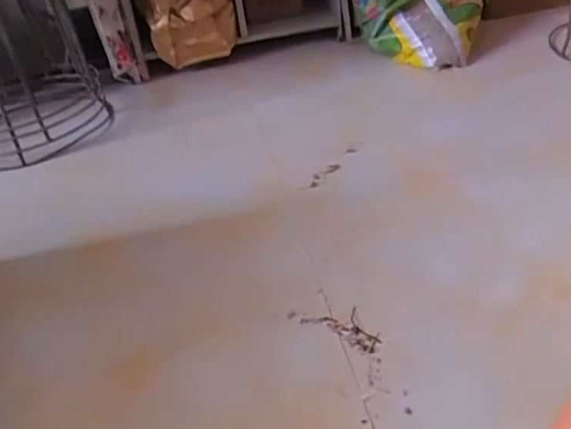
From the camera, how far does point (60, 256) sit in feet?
2.96

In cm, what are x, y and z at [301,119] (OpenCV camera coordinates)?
(2.8, -16.9, 104.6)

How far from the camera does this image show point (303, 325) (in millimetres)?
730

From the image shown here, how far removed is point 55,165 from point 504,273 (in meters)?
0.78

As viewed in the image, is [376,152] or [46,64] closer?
[376,152]

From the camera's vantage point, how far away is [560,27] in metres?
1.22

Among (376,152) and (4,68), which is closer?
(376,152)

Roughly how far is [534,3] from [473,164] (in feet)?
1.91

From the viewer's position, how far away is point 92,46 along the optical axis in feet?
4.16

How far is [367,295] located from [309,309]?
0.257 feet

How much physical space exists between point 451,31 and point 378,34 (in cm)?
15.5

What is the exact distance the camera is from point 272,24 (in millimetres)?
1320

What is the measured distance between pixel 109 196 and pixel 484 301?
2.199ft

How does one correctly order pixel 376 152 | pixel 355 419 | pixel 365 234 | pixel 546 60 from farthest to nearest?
pixel 546 60 → pixel 376 152 → pixel 365 234 → pixel 355 419

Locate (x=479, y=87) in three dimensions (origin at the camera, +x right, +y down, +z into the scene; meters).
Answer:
(0.363, -0.237, 1.090)

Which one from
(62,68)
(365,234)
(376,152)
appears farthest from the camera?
(62,68)

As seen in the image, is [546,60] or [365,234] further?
[546,60]

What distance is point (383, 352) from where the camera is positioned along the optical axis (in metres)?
0.68

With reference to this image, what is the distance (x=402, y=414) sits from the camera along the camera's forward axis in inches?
24.26

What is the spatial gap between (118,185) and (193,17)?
17.05 inches

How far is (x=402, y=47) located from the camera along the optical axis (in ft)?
3.95

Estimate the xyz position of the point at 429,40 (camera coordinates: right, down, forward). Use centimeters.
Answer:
(28.9, -35.0, 116.6)

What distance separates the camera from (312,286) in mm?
787
